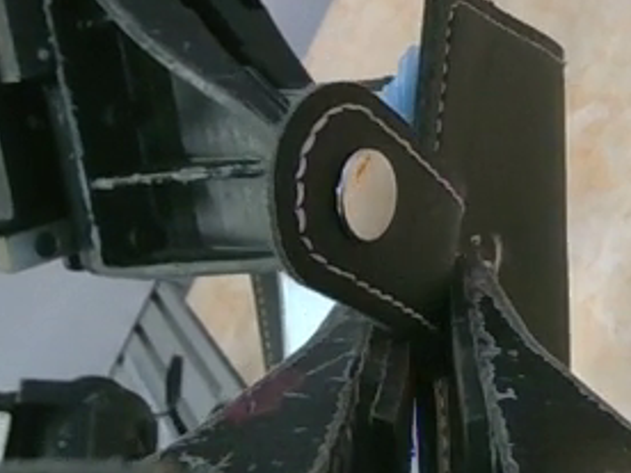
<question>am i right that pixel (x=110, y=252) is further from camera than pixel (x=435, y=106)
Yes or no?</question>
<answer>yes</answer>
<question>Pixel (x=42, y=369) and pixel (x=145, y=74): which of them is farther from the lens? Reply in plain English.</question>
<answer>I think pixel (x=42, y=369).</answer>
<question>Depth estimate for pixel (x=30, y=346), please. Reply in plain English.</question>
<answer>Depth: 83.1 cm.</answer>
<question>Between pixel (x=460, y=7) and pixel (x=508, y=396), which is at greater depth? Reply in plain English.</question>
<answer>Pixel (x=460, y=7) is more distant.</answer>
